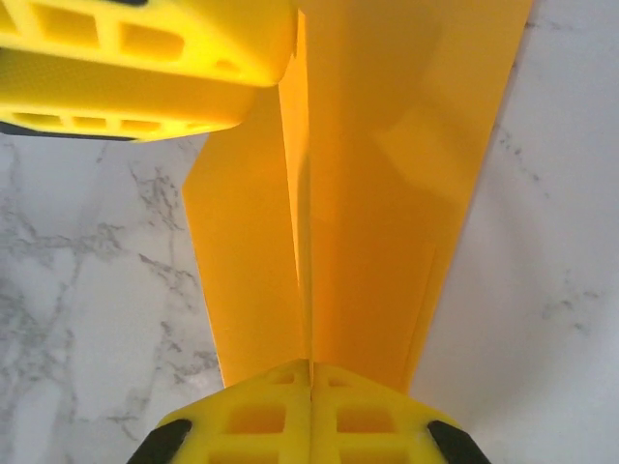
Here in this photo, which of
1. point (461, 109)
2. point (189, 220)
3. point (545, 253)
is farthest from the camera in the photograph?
point (189, 220)

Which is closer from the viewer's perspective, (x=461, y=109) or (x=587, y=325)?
(x=587, y=325)

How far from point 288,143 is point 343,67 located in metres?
0.03

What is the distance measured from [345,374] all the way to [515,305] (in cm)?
4.4

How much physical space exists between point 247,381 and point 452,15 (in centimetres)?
12.7

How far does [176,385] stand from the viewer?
113mm

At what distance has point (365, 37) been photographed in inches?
5.28

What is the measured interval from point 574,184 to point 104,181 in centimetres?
16.5

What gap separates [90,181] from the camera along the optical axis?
161 millimetres

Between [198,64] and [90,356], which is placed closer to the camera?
[198,64]

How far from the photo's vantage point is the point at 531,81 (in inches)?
4.34

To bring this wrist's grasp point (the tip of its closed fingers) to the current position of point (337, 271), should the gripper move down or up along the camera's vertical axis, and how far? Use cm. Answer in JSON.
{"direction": "up", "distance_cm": 2.6}

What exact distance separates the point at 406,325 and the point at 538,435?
0.116ft

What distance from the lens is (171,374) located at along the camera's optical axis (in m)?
0.12

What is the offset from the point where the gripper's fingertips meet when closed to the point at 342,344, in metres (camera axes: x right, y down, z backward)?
(0.008, -0.007, -0.008)

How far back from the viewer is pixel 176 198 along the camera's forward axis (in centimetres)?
14.0

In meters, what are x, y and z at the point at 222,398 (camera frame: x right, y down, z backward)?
(-0.016, 0.031, -0.071)

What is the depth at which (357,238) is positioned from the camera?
0.11m

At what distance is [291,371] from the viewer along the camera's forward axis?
8.3 centimetres

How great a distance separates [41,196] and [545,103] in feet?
0.65

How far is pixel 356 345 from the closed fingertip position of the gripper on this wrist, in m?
0.01

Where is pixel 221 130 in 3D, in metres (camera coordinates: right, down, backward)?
(-0.033, -0.039, -0.143)

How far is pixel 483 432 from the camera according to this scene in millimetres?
84

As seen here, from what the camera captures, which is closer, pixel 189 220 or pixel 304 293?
pixel 304 293

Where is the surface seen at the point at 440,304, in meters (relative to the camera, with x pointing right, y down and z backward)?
(0.033, 0.018, -0.096)

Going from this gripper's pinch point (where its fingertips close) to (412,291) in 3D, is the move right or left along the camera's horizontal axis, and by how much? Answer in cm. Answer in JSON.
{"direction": "right", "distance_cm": 2.7}

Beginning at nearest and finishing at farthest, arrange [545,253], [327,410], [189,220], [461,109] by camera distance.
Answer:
[327,410], [545,253], [461,109], [189,220]
